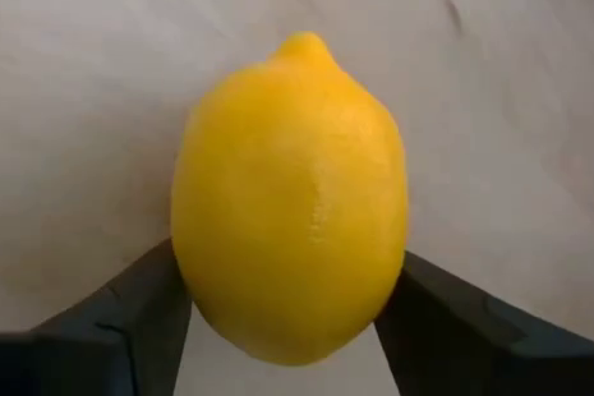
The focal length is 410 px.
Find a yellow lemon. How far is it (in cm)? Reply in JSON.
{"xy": [289, 189], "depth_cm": 7.1}
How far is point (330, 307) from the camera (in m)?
0.072
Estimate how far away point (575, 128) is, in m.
0.170
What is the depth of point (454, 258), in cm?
16.1
